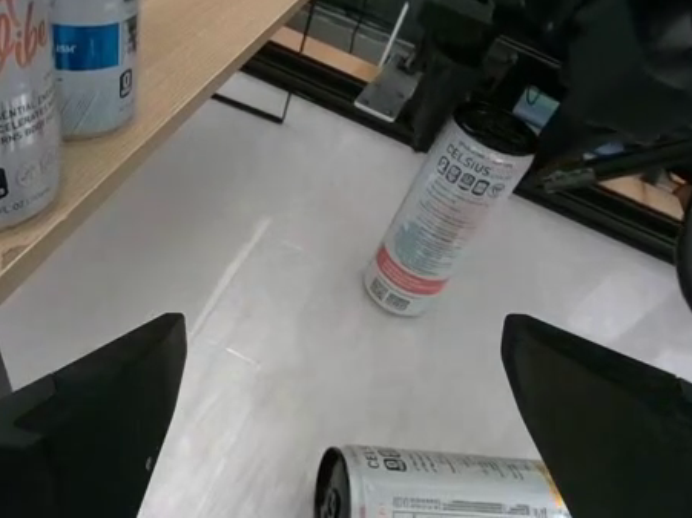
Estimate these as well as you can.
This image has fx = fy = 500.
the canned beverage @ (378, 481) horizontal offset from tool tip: 2.7 cm right.
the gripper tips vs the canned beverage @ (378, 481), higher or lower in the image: Higher.
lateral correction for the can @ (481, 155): Right.
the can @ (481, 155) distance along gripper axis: 17.5 cm.
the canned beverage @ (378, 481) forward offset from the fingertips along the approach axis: 8.0 cm.
